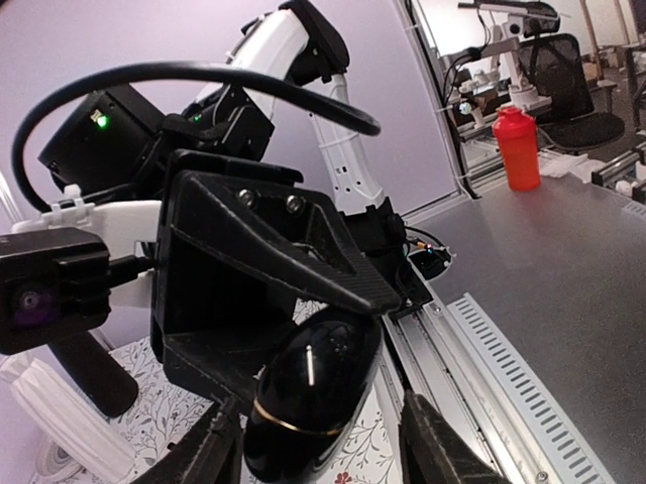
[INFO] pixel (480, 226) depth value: 23.1 inches
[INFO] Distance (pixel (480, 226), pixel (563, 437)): 16.7 inches
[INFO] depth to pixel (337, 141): 18.1 inches
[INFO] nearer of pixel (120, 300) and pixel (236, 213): pixel (236, 213)
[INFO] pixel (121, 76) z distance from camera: 3.9 inches
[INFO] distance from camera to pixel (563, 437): 8.8 inches
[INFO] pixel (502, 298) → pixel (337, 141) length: 12.3 inches
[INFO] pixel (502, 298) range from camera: 16.4 inches
